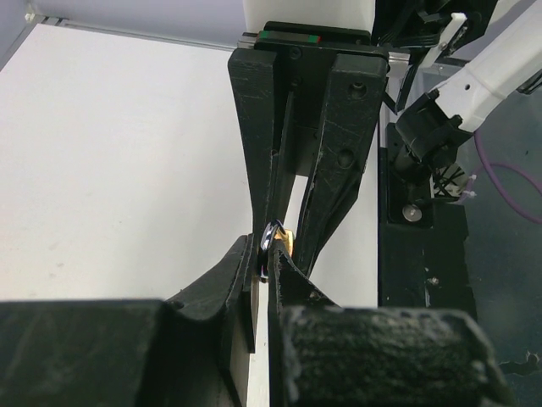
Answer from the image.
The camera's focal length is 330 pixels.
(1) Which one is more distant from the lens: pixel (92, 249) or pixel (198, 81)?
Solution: Pixel (198, 81).
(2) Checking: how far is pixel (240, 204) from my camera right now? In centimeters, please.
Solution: Approx. 50.8 cm.
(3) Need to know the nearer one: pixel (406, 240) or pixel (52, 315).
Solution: Pixel (52, 315).
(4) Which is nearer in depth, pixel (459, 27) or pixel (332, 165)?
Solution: Pixel (332, 165).
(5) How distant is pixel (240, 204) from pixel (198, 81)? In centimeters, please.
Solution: Approx. 27.3 cm.
